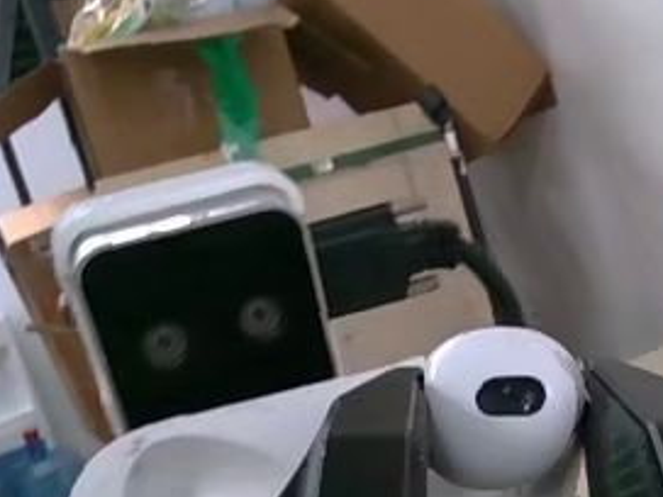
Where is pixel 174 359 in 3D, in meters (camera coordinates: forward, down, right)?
(0.181, 0.021, -0.029)

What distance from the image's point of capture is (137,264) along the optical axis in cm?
17.5

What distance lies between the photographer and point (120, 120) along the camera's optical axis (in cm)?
104.2

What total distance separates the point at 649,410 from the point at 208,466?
7.1cm

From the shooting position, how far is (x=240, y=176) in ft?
0.613

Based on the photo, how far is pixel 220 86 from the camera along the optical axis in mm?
1048

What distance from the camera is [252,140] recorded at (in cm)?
103.9

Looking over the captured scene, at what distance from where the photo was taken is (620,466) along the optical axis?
77mm

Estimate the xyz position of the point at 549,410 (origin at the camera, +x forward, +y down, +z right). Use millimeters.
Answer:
(92, 16, 21)

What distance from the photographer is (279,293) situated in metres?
0.181

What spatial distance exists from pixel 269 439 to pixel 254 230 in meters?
0.051

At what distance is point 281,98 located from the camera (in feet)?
3.514

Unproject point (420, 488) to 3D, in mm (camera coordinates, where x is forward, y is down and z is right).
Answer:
(72, 18, 7)

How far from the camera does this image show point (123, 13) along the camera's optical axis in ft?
3.362
